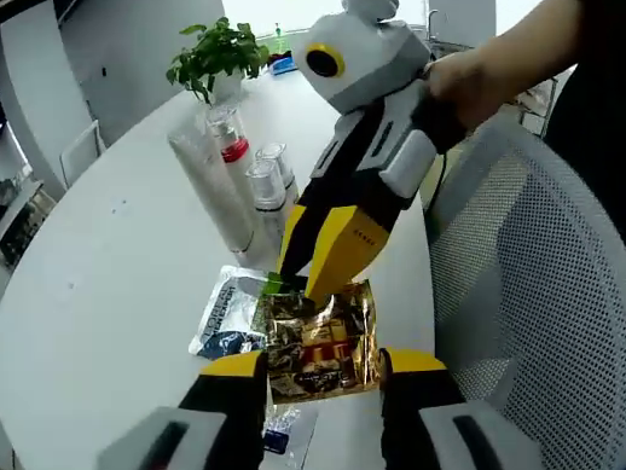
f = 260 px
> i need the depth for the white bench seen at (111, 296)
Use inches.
The camera is 11.8 in from the white bench seen at (111, 296).
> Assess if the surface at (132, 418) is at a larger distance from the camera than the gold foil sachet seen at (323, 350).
yes
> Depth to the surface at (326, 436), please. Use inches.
Approximately 6.7 in.
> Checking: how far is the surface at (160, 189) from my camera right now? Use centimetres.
47.2 cm from the camera.
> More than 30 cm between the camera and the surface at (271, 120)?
yes
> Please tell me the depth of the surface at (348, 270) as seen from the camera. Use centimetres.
Depth: 12.0 cm.
